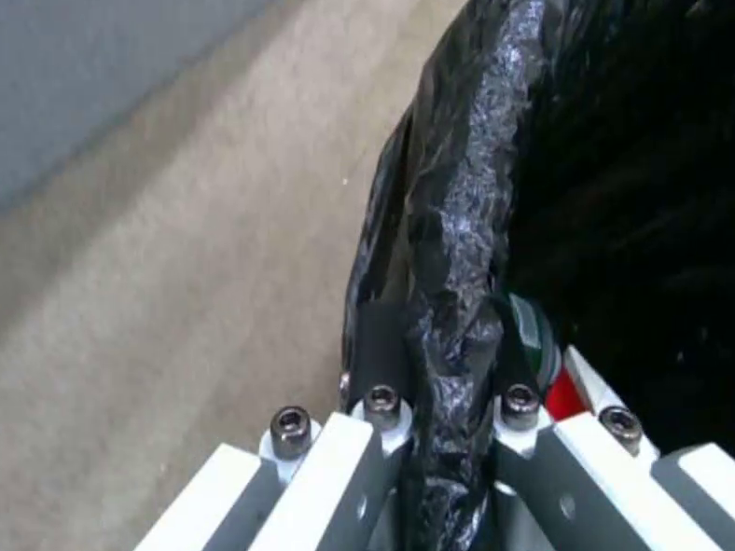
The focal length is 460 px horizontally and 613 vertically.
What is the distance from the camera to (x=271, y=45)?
0.52 meters

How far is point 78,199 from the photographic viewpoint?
1.363ft

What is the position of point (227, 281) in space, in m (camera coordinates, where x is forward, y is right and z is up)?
(0.414, -0.125, -0.004)

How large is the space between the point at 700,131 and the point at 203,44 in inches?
17.69

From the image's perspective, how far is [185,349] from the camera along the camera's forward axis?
0.39 meters

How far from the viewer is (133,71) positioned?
1.404 ft

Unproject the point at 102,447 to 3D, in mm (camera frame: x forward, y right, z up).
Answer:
(351, -200, -97)

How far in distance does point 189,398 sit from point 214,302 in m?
0.07

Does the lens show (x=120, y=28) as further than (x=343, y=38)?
No

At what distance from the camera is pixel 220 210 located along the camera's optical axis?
43.7 cm

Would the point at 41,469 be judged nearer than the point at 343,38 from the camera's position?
Yes

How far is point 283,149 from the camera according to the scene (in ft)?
1.55

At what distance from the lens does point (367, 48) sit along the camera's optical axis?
546 mm

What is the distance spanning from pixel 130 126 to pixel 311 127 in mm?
174

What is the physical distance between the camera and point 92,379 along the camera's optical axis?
14.44 inches

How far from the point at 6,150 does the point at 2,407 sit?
15.1 centimetres

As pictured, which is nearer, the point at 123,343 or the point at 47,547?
the point at 47,547

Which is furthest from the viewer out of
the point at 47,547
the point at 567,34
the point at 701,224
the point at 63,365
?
the point at 63,365

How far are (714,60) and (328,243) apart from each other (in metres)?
0.33

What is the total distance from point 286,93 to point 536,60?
1.330 feet

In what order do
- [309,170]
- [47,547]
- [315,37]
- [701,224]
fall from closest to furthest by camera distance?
[701,224], [47,547], [309,170], [315,37]

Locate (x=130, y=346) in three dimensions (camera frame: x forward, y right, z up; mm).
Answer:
(380, -193, -43)

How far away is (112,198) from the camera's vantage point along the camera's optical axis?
0.42 meters
